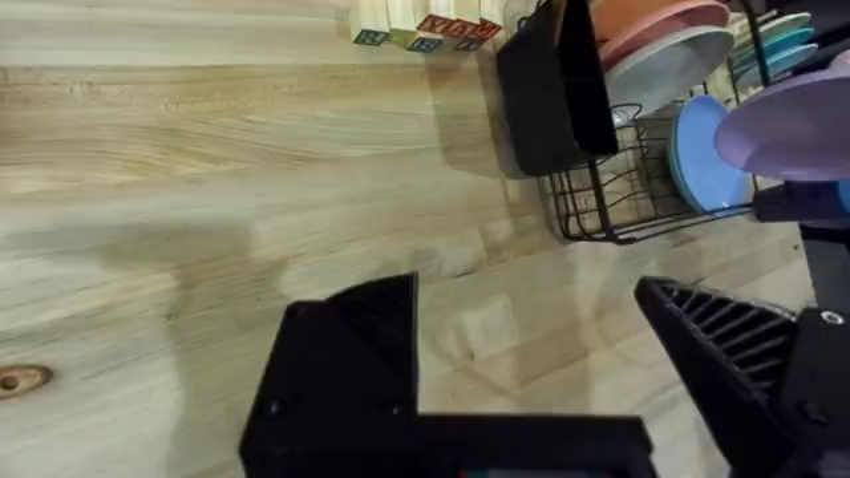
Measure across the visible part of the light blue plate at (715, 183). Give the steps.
Physical size ≈ 16.4 cm
Opposite edges: (687, 102), (721, 208)
Size in pixels = sqrt((721 - 687)^2 + (208 - 102)^2) = 111 px
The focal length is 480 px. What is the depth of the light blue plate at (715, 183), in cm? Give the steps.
Depth = focal length * physical size / size in pixels = 480 * 16.4 / 111 = 70.9 cm
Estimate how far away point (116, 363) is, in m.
0.355
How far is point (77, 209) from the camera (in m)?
0.355
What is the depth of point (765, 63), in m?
0.692
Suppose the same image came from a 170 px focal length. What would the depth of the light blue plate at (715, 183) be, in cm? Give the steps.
Depth = focal length * physical size / size in pixels = 170 * 16.4 / 111 = 25.1 cm
